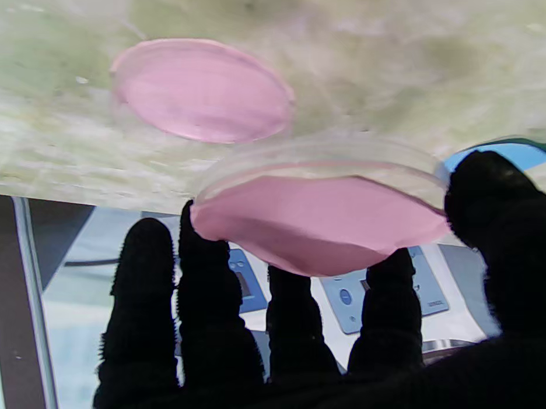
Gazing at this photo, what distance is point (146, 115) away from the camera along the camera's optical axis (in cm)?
18.0

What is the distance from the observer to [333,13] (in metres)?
0.111

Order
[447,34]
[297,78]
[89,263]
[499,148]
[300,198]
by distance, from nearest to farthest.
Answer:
[300,198] → [447,34] → [297,78] → [499,148] → [89,263]

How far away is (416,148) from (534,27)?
10.6cm

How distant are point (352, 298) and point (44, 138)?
0.516 m

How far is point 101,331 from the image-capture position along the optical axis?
0.425 metres

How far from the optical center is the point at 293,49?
129mm

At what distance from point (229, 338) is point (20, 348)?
16.46 inches

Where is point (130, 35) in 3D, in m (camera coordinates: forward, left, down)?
(0.126, 0.054, -0.065)

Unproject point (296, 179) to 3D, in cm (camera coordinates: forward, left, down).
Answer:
(8.9, -0.7, -0.7)

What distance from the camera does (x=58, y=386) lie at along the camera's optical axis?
39.6 cm

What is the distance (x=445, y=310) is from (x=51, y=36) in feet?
2.631

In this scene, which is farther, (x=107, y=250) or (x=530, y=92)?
(x=107, y=250)

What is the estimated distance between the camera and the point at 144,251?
114mm

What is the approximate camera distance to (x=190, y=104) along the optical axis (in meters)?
0.167

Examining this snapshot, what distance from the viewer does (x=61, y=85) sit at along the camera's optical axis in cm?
15.9

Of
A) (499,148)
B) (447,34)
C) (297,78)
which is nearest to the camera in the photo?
(447,34)

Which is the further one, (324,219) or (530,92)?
(530,92)

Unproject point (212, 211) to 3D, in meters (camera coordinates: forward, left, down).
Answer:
(0.102, 0.019, 0.002)

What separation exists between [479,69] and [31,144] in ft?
0.883

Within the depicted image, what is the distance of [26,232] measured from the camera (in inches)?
16.38

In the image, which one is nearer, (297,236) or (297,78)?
(297,236)

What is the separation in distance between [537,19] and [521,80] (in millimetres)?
41
